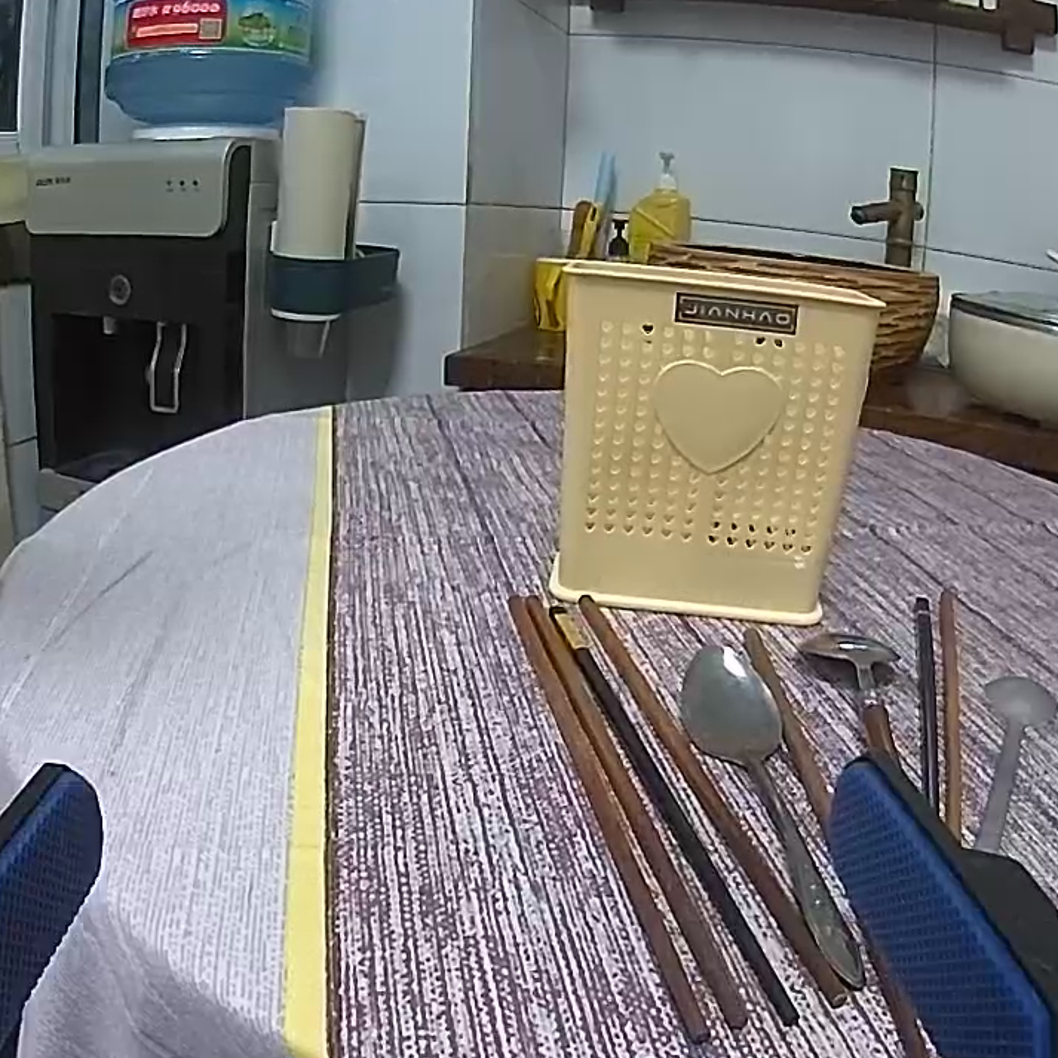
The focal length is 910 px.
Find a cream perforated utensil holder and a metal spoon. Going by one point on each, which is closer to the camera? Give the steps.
Cream perforated utensil holder: at (714, 398), depth ≈ 38.3 cm
Metal spoon: at (730, 713), depth ≈ 31.0 cm
Comparison: 31.0 < 38.3
Answer: metal spoon
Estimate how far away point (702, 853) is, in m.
0.26
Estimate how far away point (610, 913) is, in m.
0.23
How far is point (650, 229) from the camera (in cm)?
131.9
